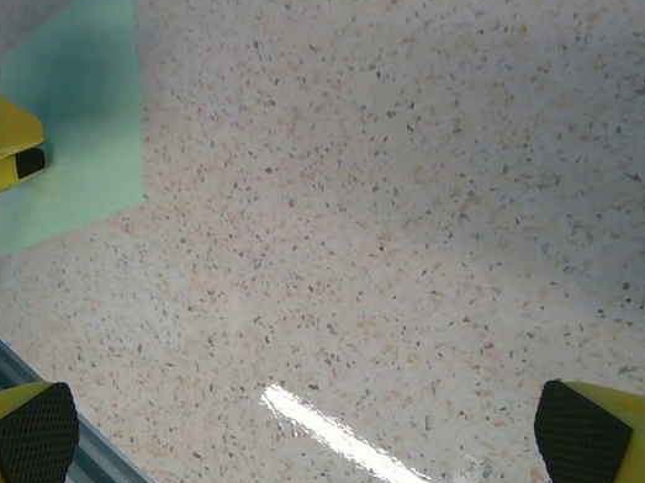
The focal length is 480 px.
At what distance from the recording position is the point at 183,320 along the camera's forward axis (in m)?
0.275

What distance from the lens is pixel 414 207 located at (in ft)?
0.689

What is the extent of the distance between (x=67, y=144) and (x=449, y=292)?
0.306 m

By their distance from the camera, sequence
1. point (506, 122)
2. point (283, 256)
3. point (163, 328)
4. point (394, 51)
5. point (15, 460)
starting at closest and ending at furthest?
1. point (15, 460)
2. point (506, 122)
3. point (394, 51)
4. point (283, 256)
5. point (163, 328)

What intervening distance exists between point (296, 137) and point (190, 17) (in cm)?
12.4

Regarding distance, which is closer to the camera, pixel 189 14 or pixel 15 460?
pixel 15 460

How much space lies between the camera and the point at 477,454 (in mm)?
188

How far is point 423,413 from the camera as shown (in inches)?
7.88

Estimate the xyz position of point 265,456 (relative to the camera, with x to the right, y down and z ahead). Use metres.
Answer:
(-0.028, 0.105, 0.237)

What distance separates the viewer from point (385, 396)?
20.9cm

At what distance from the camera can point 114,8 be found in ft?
1.119

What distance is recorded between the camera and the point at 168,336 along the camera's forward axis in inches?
11.00

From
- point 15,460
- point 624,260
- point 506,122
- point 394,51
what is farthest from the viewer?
point 394,51

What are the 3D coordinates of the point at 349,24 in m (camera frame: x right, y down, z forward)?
(0.013, -0.107, 0.235)

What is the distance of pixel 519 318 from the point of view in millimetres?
185

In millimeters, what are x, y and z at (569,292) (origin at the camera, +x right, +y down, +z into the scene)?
(88, 18, 177)

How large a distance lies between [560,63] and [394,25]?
76mm

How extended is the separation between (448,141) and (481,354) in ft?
0.287

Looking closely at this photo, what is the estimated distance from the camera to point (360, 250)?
0.221 m

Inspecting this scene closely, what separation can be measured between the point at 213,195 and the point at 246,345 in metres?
0.086

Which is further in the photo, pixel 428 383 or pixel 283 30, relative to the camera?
pixel 283 30

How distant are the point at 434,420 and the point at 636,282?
9.0 cm
